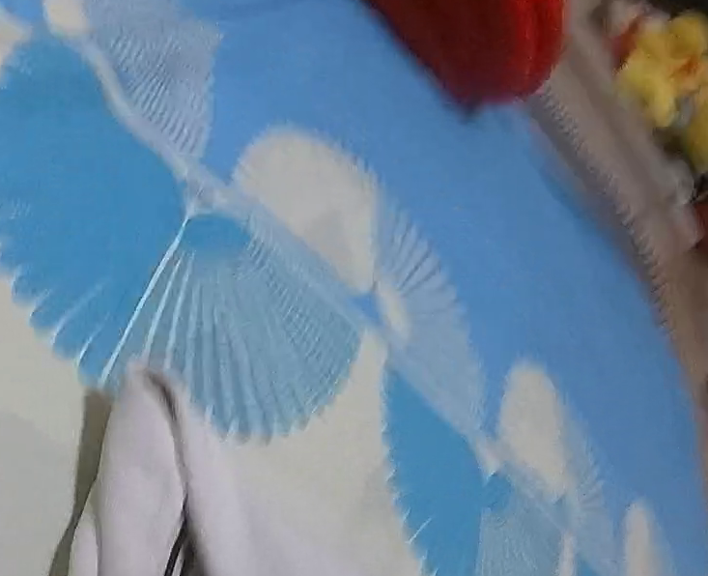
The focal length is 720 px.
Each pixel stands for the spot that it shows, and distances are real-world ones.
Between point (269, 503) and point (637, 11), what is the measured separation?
182.3cm

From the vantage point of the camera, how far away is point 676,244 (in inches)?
62.40

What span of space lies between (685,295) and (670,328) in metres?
0.217

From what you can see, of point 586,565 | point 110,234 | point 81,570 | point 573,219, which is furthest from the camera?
point 573,219

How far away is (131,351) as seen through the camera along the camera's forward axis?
29.8 centimetres

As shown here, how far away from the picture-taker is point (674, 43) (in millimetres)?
1447

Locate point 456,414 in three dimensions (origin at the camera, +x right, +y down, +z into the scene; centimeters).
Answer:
(7.6, 9.0, 52.5)

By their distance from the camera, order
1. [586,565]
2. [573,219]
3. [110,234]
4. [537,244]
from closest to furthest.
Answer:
[110,234] → [586,565] → [537,244] → [573,219]

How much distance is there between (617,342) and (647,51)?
2.487 ft

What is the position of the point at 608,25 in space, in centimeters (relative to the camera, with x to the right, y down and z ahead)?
(59.6, -62.0, 153.2)

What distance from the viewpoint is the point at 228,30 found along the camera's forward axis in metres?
0.497

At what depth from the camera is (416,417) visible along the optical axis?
1.562 ft

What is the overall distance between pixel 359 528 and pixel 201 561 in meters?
0.147

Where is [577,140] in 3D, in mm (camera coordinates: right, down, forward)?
(457, -311, 1415)

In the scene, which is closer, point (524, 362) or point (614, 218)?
point (524, 362)

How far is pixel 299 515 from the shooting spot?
338 mm

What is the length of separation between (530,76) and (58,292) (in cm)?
69.1

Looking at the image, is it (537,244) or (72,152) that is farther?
(537,244)

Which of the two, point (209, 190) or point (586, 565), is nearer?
point (209, 190)

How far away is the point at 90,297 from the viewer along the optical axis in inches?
11.48

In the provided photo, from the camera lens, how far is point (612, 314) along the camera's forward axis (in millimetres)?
1062

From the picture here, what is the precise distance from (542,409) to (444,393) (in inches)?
7.63

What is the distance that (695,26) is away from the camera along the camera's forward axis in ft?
4.679
